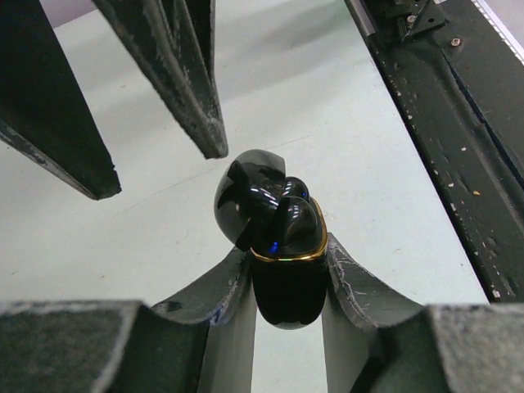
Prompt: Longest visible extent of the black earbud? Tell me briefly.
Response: 5.5 centimeters, roughly.

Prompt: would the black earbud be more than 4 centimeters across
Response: No.

